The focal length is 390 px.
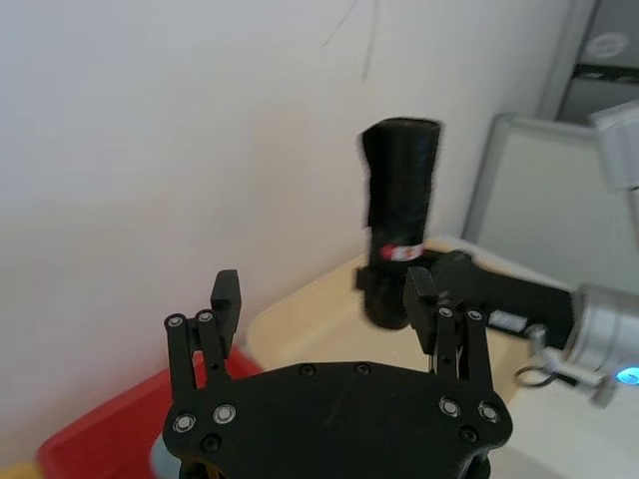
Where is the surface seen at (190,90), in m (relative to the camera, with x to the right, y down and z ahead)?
(-0.115, -0.135, 0.349)

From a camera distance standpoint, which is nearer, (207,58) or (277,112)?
(207,58)

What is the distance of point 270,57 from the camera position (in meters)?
0.40

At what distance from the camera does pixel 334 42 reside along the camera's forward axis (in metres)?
0.46

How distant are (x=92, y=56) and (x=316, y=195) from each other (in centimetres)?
31.2

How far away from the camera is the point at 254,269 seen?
0.49 metres

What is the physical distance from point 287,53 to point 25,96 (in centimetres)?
24.6

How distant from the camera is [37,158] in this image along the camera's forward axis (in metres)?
0.28

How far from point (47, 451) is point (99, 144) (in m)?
0.28

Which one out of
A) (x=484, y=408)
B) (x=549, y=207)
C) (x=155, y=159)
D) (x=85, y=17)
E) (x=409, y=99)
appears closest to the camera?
(x=484, y=408)

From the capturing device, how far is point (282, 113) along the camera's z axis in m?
0.44

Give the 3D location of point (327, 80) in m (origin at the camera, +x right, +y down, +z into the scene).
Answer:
(0.012, -0.196, 0.478)

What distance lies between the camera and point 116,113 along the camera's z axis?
0.31 meters

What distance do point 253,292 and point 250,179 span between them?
0.15 m

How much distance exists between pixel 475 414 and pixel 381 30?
1.737 feet

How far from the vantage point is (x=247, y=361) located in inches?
18.70

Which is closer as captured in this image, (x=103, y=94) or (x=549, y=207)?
(x=103, y=94)

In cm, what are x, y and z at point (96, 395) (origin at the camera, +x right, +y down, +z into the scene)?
(-22.0, 15.3, 38.5)

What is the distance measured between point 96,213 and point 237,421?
290 mm

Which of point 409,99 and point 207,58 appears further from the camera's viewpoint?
point 409,99

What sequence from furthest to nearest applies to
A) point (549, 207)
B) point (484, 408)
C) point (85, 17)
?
point (549, 207) → point (85, 17) → point (484, 408)

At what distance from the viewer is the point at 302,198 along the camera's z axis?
520 mm

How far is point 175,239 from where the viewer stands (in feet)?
1.28
